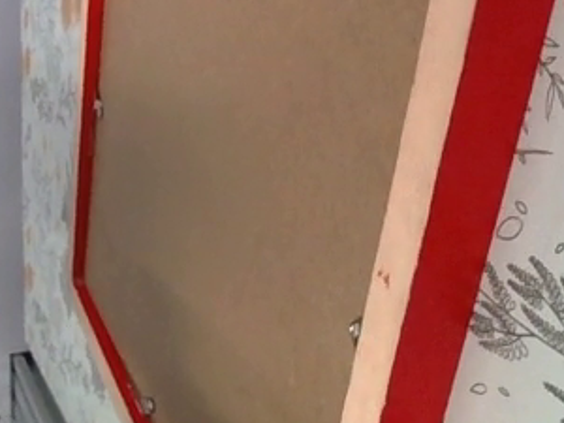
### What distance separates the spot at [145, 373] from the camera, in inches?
16.7

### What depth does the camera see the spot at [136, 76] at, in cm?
41.3

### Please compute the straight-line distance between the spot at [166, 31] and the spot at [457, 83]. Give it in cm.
22.7

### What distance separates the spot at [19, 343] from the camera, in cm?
88.8

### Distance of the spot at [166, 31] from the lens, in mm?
369

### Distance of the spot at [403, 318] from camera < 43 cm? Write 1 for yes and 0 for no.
1

